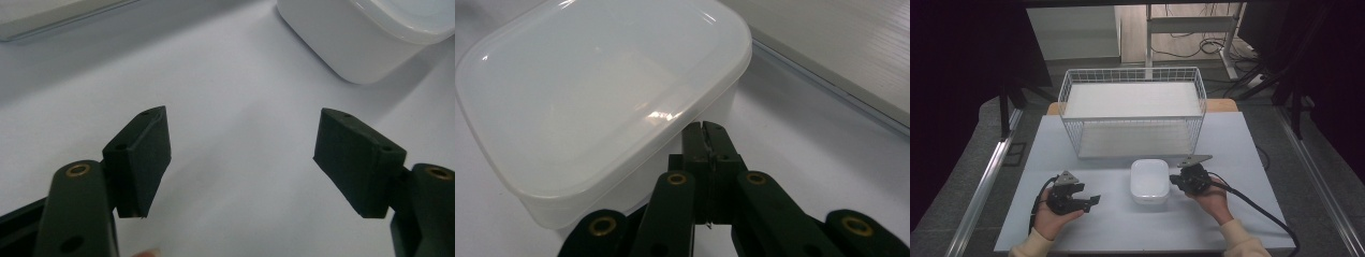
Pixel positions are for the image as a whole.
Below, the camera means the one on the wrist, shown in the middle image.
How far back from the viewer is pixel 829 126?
0.158m

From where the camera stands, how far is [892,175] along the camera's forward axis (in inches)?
5.56

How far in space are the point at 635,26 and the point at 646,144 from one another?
120mm

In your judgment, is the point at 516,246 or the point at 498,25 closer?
the point at 516,246

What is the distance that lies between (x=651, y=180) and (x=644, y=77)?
8.2 centimetres

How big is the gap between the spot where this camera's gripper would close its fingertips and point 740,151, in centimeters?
5.2

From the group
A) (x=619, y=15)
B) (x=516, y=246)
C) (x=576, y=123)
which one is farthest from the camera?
(x=619, y=15)

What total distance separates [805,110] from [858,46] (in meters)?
0.061

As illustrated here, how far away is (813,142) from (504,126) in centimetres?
22.2

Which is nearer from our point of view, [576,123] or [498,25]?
[576,123]

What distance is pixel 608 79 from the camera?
0.620 ft

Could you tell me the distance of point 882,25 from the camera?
0.571 feet

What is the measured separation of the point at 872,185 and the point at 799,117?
58 mm

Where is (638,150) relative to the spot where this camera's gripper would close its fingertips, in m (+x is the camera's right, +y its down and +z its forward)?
(-0.037, 0.008, 0.037)

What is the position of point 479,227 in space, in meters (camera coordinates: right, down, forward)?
(-0.127, 0.062, 0.145)

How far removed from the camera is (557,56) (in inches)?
8.03

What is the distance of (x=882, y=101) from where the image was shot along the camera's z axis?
0.485 ft

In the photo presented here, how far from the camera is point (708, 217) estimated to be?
8.1 centimetres

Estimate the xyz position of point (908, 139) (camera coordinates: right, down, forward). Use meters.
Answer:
(0.146, 0.007, 0.150)

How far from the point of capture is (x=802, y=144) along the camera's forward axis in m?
0.154

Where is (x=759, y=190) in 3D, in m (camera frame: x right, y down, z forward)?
(0.022, 0.018, 0.066)

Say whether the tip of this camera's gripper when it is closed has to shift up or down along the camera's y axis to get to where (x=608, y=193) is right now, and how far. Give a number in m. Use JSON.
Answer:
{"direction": "down", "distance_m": 0.035}

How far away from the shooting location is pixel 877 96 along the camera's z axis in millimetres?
149

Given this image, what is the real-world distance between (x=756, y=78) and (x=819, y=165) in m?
0.075

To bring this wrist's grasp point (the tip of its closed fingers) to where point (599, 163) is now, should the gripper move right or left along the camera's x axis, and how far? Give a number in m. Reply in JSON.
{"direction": "left", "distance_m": 0.063}

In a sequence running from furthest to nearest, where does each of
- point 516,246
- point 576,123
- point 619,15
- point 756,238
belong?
point 619,15, point 576,123, point 516,246, point 756,238
